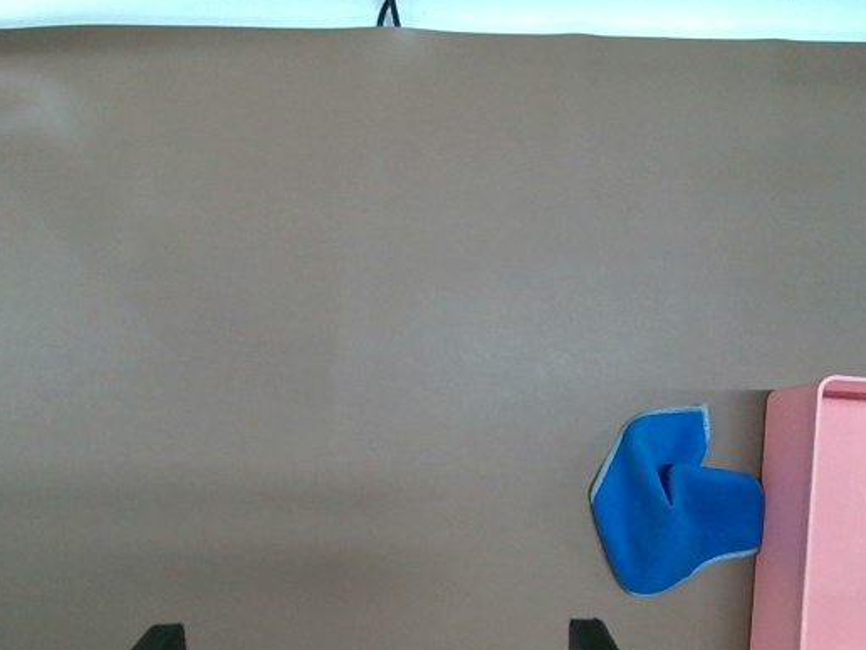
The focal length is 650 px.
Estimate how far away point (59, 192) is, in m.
0.649
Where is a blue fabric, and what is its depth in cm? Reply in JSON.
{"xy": [675, 516], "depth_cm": 62.2}
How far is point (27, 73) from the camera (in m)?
0.650
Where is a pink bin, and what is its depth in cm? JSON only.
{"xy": [853, 613], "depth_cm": 62.8}
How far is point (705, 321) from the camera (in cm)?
63.8
